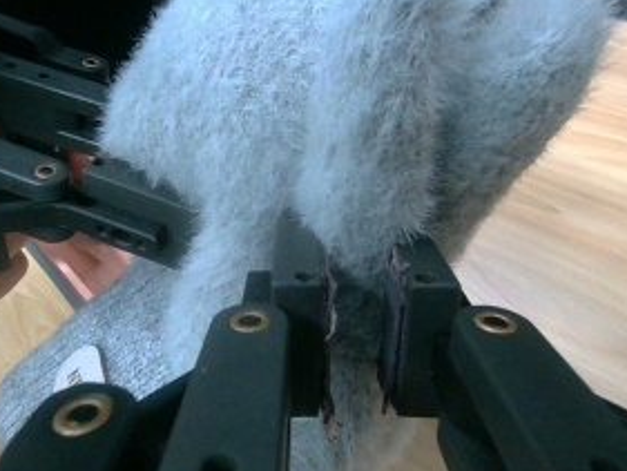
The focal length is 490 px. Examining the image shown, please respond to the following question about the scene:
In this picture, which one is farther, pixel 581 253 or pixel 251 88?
pixel 581 253

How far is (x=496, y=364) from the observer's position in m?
0.062

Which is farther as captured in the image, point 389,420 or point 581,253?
point 581,253

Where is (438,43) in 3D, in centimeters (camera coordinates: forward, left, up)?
(8.3, -2.1, 3.3)

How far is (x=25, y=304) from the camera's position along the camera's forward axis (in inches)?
15.29

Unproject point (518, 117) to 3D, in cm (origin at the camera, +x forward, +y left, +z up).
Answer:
(8.8, -3.7, 2.1)

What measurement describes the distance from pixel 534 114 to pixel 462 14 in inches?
0.87

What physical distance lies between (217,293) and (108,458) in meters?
0.058

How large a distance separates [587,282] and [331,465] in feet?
0.741

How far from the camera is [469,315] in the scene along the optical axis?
7.3cm

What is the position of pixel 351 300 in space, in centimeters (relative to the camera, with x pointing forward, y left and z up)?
(9.3, -0.7, -1.2)

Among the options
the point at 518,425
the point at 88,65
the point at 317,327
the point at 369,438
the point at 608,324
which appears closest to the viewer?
the point at 518,425

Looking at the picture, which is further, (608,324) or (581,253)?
(581,253)

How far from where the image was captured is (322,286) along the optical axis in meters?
0.078

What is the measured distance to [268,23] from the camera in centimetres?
8.8

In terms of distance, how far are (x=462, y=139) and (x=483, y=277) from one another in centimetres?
21.3

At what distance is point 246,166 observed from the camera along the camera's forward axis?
94 mm

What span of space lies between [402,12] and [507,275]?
237mm

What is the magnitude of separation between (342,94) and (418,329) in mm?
41

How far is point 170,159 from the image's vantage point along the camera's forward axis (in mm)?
98

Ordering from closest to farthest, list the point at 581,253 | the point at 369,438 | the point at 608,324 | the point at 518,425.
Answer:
the point at 518,425, the point at 369,438, the point at 608,324, the point at 581,253

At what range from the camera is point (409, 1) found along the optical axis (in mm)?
77

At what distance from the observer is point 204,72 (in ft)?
0.311
